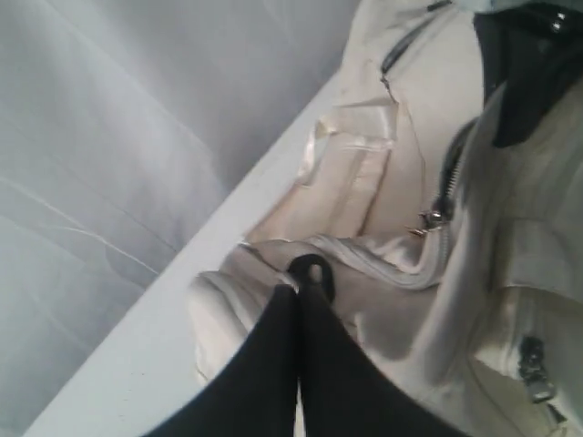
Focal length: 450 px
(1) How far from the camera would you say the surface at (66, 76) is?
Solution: 593 millimetres.
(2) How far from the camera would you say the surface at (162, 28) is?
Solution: 626 millimetres.
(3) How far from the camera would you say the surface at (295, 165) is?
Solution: 682 millimetres.
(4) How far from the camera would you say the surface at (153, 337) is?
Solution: 613 millimetres.
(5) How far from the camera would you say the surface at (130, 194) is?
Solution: 694 millimetres.
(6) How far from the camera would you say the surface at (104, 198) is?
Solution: 677 millimetres.
